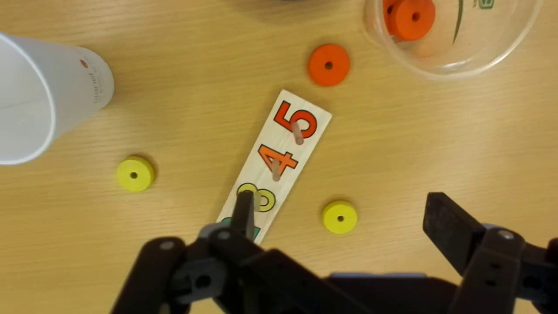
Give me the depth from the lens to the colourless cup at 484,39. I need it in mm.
The estimated depth of the colourless cup at 484,39 from the camera is 288 millimetres.
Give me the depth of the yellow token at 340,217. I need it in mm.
The estimated depth of the yellow token at 340,217 from the camera is 344 millimetres.
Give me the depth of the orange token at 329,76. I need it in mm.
The estimated depth of the orange token at 329,76 from the camera is 291 millimetres.
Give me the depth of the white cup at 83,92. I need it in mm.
The estimated depth of the white cup at 83,92 from the camera is 242 millimetres.
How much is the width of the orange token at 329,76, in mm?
The span of the orange token at 329,76 from edge to edge is 39 millimetres.
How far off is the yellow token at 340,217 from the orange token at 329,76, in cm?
As the crow flies, the orange token at 329,76 to the yellow token at 340,217 is 14.9 centimetres.
